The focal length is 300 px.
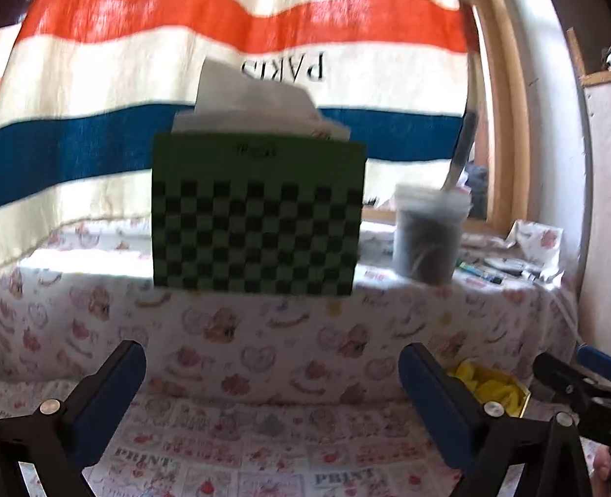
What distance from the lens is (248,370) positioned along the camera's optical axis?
0.285 m

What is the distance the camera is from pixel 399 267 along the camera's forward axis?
333 mm

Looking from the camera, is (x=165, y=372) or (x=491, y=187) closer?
(x=165, y=372)

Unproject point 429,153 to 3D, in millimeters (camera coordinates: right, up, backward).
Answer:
(147, 111, -320)

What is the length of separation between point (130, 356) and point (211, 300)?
0.590 ft

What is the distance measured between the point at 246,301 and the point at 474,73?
0.342 m

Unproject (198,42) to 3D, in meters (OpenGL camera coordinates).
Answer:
(-0.102, 0.212, -0.240)

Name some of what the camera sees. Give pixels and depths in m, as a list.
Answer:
- striped curtain (222, 27): 0.267 m
- box (494, 389): 0.280 m

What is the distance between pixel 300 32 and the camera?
11.44 inches

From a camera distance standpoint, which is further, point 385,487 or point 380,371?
point 380,371

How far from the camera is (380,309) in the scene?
28.9 cm

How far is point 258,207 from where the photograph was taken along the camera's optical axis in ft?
0.753

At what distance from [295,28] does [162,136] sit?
22.3 centimetres

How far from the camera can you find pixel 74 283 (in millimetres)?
241

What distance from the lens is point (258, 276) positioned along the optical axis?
0.244m

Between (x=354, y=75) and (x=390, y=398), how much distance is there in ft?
1.210

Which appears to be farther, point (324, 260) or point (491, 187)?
point (491, 187)

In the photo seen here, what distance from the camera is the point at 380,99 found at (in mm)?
296
